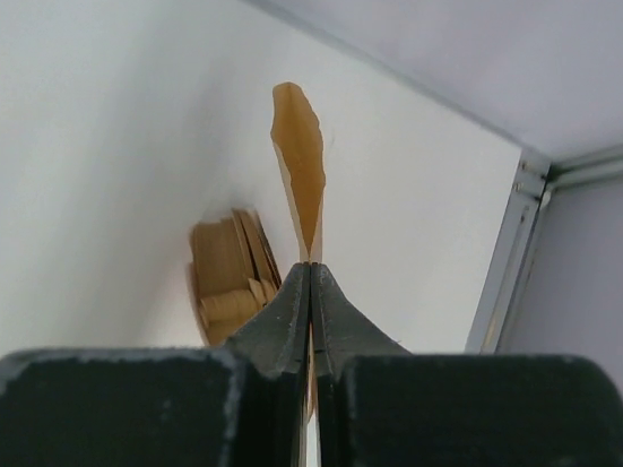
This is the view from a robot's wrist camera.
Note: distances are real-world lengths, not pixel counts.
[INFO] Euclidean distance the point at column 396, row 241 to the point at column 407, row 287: 5.0 cm
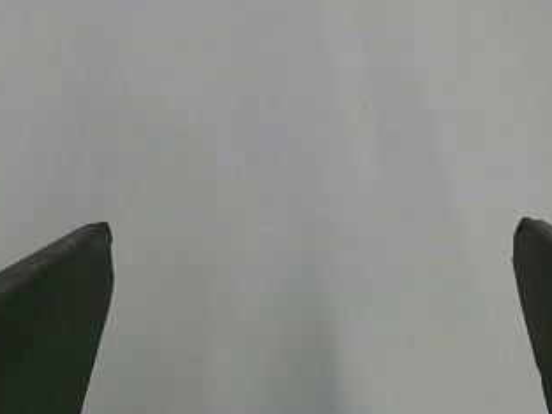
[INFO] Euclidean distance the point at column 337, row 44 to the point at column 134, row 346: 16.7 cm
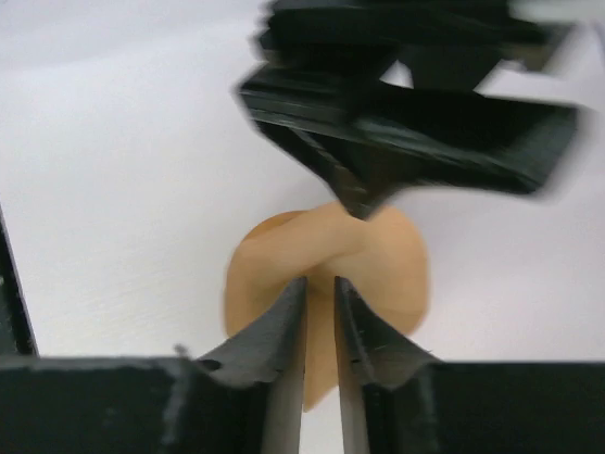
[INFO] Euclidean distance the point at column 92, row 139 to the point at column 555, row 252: 51.1 cm
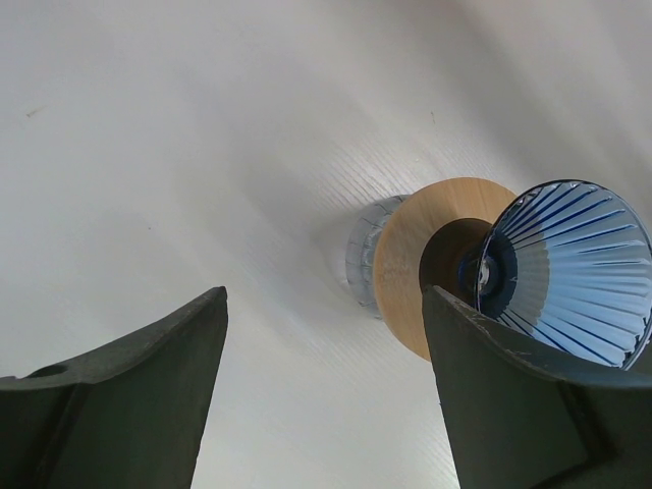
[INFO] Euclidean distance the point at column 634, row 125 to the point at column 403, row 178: 26.1 cm
